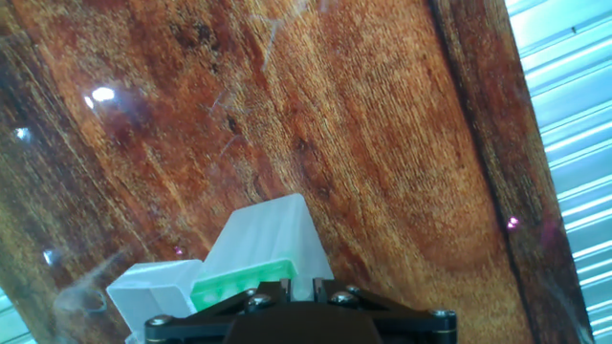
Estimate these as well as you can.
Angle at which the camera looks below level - 67°
